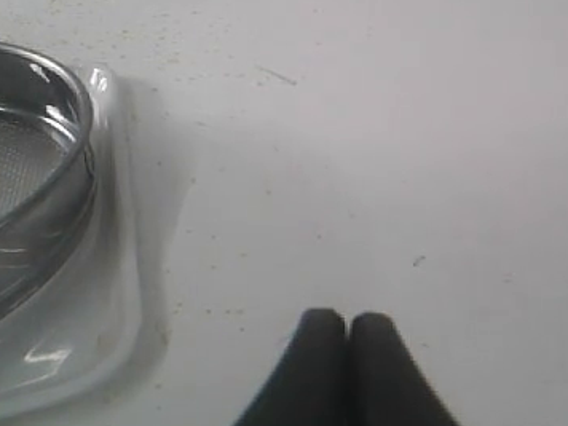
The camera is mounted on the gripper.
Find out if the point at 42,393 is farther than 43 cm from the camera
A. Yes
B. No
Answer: B
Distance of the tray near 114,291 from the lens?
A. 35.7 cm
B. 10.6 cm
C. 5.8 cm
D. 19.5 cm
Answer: A
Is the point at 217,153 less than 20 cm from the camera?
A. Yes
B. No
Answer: B
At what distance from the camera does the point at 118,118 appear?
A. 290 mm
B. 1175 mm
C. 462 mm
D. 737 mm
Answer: C
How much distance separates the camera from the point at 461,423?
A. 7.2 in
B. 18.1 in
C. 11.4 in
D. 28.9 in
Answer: C
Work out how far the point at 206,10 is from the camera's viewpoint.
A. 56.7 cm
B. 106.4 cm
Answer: A
